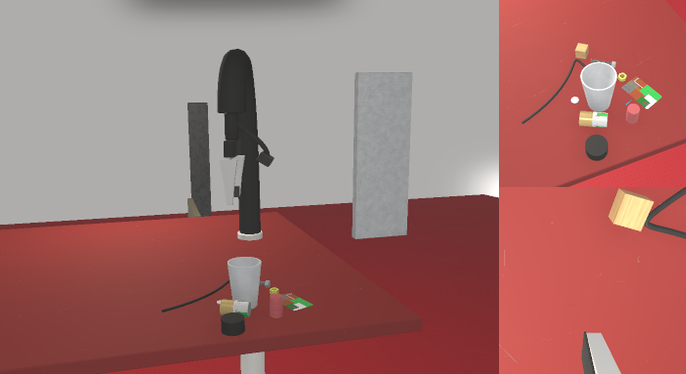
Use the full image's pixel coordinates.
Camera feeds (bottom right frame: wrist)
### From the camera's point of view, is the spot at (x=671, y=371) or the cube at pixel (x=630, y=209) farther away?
The spot at (x=671, y=371)

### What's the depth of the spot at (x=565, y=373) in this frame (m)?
0.396 meters

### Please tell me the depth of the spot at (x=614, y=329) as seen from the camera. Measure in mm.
371 millimeters

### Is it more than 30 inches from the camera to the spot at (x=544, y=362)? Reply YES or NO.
NO

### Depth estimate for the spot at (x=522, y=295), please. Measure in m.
0.330 meters

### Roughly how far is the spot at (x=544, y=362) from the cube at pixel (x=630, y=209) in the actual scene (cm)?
23.2 centimeters

